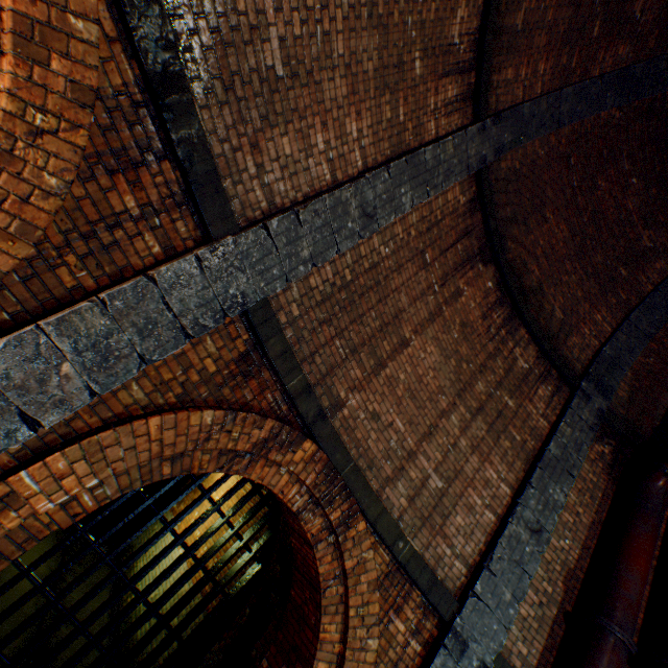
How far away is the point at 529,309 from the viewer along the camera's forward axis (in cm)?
705

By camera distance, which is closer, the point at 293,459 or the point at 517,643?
the point at 293,459

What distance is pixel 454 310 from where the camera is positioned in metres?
5.80

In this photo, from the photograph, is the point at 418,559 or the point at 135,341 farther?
the point at 418,559

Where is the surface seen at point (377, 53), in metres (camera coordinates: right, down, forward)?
(0.48, -3.10, 3.70)

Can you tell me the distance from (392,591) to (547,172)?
27.1 ft

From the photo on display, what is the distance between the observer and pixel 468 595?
447cm

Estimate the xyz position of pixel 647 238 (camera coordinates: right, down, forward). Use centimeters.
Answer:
(752, -229, 801)

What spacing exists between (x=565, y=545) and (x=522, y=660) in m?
1.77

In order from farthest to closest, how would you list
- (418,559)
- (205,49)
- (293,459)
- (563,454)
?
(563,454), (418,559), (293,459), (205,49)

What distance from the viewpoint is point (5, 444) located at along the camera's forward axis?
2.25 meters

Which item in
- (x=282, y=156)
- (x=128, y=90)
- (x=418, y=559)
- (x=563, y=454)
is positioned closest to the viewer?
(x=128, y=90)

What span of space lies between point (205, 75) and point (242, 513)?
8.55 m

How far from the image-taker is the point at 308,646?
391 cm

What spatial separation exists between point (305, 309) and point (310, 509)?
2.42 meters

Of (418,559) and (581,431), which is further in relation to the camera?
(581,431)

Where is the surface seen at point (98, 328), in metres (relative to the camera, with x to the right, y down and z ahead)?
(-1.73, -0.04, 2.46)

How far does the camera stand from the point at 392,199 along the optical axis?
4328mm

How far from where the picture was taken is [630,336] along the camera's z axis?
7504mm

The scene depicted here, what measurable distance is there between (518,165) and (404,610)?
7.84 metres

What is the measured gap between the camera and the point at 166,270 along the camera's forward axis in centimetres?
269

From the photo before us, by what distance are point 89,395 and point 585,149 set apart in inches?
389

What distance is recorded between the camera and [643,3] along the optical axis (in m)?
6.26
